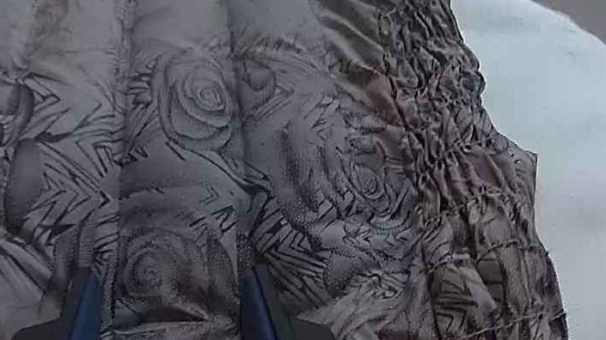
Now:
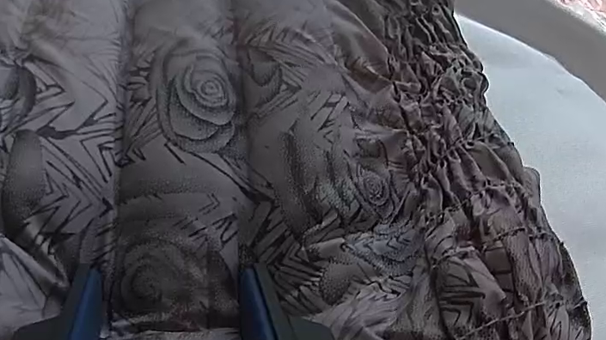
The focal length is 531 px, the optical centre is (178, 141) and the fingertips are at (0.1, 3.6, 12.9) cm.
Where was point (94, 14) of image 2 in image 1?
[90, 28]
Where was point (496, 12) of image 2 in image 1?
out of view
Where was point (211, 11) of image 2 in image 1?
[208, 26]
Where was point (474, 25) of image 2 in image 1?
out of view
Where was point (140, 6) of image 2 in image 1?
[139, 17]
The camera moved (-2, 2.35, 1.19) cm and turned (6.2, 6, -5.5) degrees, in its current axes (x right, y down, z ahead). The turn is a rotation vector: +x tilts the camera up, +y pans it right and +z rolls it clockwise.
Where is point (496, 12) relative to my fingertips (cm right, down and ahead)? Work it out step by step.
Match in image 1: out of view, so can't triangulate
Estimated depth ≈ 25.4 cm
Right of the camera ≈ 18.0 cm
Down from the camera ≈ -7.3 cm
Offset = (right, down, depth) - fingertips = (18.0, -7.3, 25.4) - (0.1, 3.6, 12.9) = (17.9, -10.9, 12.5) cm
Would the fingertips close on that exact spot? no
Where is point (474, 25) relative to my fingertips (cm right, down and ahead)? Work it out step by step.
Match in image 1: out of view, so can't triangulate
Estimated depth ≈ 24.8 cm
Right of the camera ≈ 16.0 cm
Down from the camera ≈ -6.3 cm
Offset = (right, down, depth) - fingertips = (16.0, -6.3, 24.8) - (0.1, 3.6, 12.9) = (15.9, -9.9, 11.9) cm
Would the fingertips close on that exact spot? no
